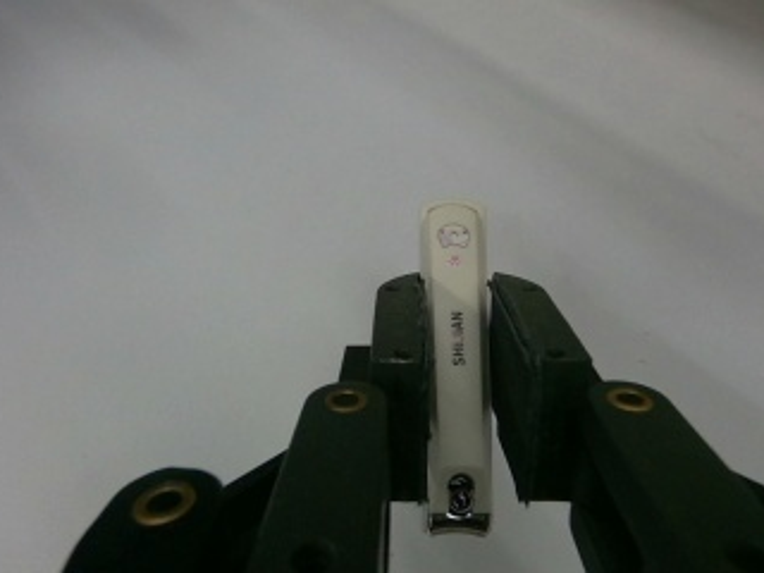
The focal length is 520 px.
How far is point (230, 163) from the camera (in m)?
0.198
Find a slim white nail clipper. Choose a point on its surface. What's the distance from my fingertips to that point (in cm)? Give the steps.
Where the fingertips would meet: at (453, 316), depth ≈ 11.2 cm
Slim white nail clipper: at (452, 249), depth ≈ 10.0 cm
Ahead = object depth − fingertip depth = 10.0 − 11.2 = -1.2 cm
Right of the fingertips ≈ -0.1 cm
Down from the fingertips ≈ -1.4 cm
Straight-line distance = √(ahead² + right² + down²) = √((-1.2)² + (-0.1)² + (-1.4)²) = 1.8 cm
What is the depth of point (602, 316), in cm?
15.3
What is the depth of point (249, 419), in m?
0.149
